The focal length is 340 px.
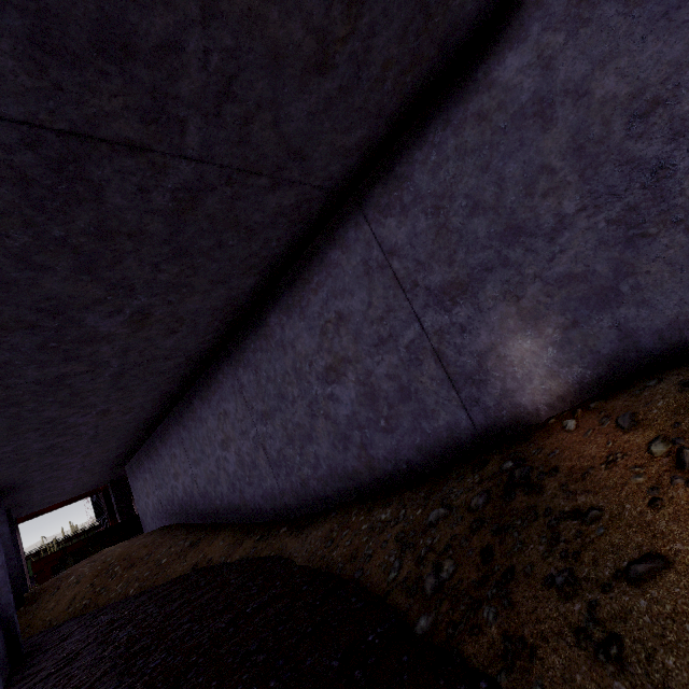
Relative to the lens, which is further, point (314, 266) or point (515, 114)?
point (314, 266)

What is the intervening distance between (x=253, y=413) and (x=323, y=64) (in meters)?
5.22

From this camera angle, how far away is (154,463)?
11344 millimetres

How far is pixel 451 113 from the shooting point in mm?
2965

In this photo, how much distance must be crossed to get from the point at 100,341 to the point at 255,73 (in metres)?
3.80

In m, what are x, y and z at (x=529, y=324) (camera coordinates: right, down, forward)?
(1.51, -0.16, 2.81)

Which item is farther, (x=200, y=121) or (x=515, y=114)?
(x=515, y=114)

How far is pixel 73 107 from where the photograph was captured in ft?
6.43

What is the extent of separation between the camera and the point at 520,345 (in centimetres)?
288

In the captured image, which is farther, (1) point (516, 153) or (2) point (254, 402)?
(2) point (254, 402)

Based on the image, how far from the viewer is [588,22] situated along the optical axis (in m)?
2.27

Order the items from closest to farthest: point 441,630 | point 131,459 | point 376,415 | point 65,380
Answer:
point 441,630
point 376,415
point 65,380
point 131,459

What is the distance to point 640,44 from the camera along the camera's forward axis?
2119 millimetres

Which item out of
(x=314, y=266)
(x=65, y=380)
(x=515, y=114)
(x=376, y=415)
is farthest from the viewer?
(x=65, y=380)

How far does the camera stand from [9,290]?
299 cm

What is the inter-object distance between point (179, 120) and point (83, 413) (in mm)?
6466

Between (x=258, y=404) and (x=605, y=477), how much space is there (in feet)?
16.7

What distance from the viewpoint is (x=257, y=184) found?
311 centimetres

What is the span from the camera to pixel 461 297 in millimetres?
3170

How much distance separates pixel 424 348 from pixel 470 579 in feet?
6.61

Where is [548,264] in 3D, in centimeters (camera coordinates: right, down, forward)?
(157, -62, 265)

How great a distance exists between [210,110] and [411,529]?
360 centimetres

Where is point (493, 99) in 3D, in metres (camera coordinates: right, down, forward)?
(1.18, -1.94, 2.72)
